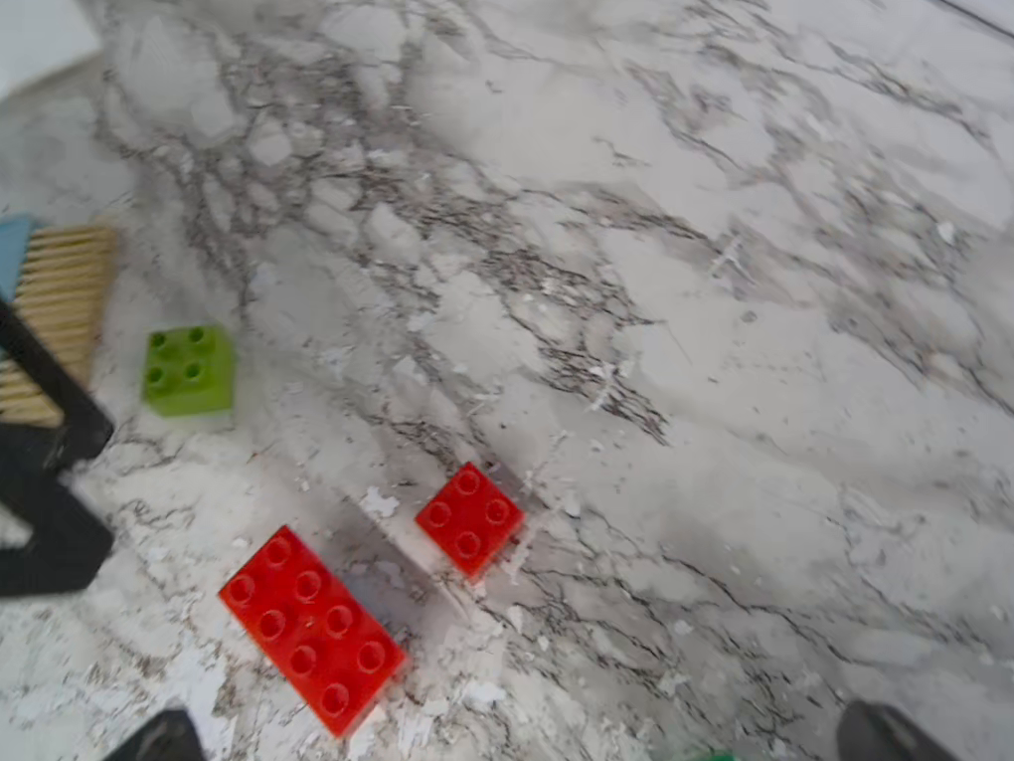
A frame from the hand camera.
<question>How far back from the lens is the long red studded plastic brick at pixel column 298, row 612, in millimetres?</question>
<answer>The long red studded plastic brick at pixel column 298, row 612 is at a depth of 229 mm.</answer>
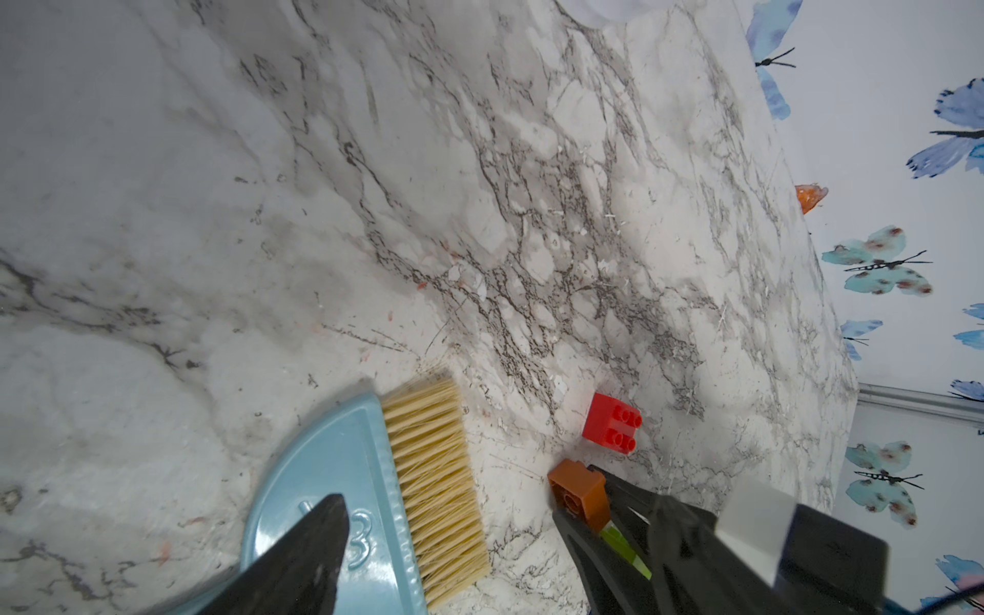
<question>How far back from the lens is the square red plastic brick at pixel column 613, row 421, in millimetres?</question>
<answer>The square red plastic brick at pixel column 613, row 421 is at a depth of 237 mm.</answer>
